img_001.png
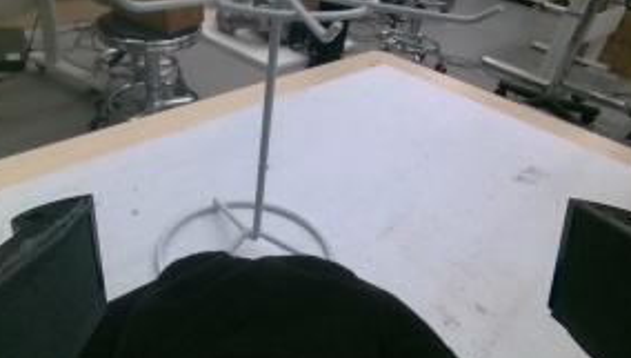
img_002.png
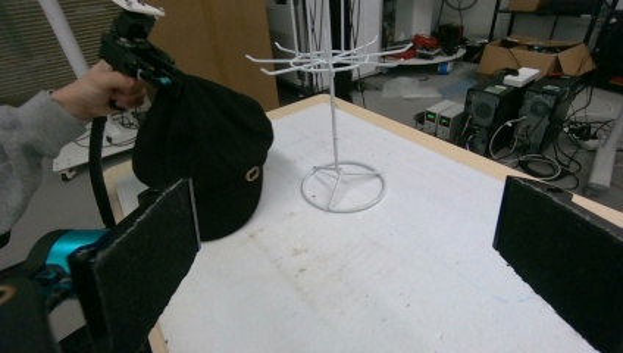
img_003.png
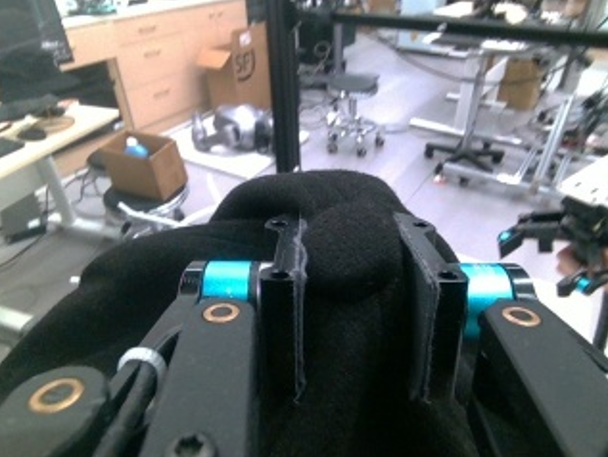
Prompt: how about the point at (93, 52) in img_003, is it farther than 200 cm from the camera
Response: yes

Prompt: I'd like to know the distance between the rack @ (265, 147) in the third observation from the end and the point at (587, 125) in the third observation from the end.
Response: roughly 246.6 cm

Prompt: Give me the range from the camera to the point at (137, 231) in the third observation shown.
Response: roughly 186.4 cm

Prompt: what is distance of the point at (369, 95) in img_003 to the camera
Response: roughly 256.8 cm

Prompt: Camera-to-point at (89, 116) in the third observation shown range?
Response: roughly 164.5 cm

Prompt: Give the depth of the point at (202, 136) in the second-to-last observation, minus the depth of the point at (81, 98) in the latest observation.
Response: -204.1 cm

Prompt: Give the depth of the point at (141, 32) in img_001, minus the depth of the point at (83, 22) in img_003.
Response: -100.2 cm

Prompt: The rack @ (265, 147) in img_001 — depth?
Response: roughly 30.5 cm

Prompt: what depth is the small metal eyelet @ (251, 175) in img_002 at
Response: roughly 48.0 cm

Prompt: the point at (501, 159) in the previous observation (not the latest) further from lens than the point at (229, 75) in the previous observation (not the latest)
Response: no

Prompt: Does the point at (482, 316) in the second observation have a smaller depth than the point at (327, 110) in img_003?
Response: yes

